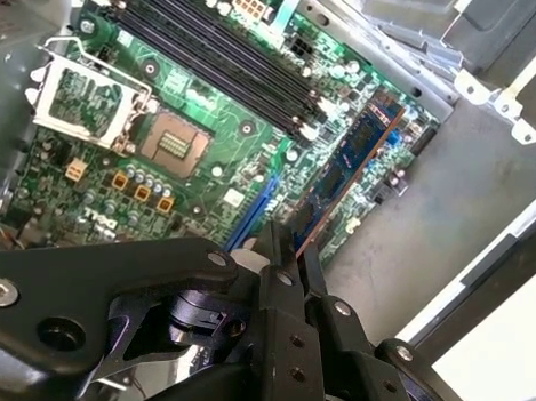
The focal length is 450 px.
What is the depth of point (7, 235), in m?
0.319
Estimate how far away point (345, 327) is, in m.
0.116
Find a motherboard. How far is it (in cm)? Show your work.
Position in the image: (206, 114)
Opposite edges: (34, 115), (432, 133)
Size in pixels = √((432 − 34)² + (133 − 115)²) = 398 px
Physical size ≈ 27.1 cm
Depth = focal length × physical size ÷ size in pixels = 450 × 27.1 ÷ 398 = 30.6 cm
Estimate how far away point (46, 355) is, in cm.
6.5
